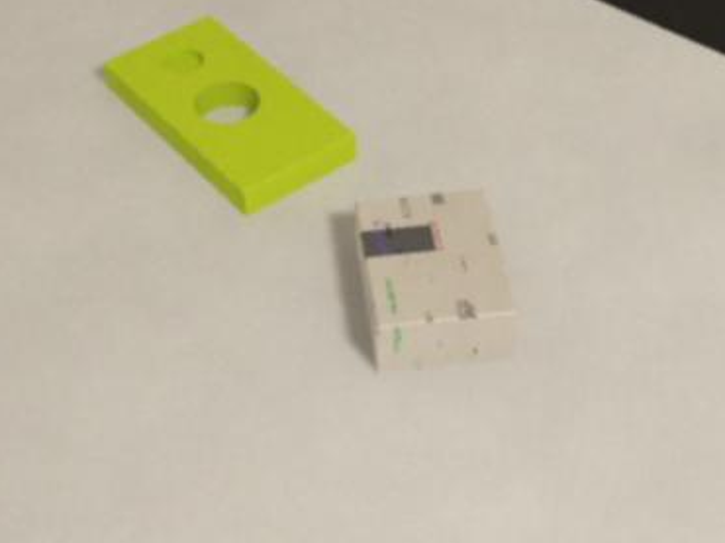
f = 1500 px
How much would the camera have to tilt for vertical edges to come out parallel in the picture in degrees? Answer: approx. 46°
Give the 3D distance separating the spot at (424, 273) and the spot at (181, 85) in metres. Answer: approx. 0.152 meters
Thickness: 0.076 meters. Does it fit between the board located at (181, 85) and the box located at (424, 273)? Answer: no
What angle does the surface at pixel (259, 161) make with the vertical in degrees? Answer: approx. 90°
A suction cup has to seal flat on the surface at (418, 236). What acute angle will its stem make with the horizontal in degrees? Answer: approx. 90°
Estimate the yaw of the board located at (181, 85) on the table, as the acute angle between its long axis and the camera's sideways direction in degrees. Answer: approx. 52°
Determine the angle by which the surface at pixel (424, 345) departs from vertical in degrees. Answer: approx. 0°
